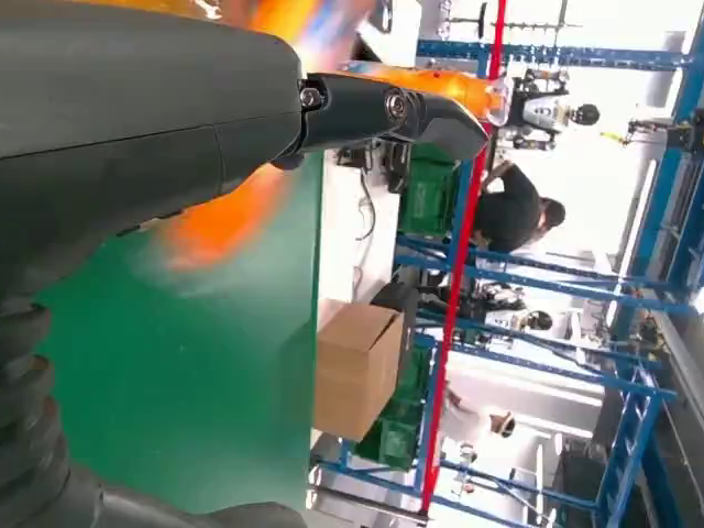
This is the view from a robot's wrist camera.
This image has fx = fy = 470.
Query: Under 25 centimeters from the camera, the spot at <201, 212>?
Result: No
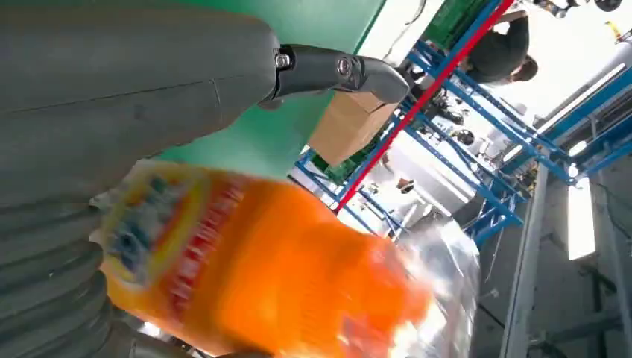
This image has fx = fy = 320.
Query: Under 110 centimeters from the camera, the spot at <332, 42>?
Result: Yes
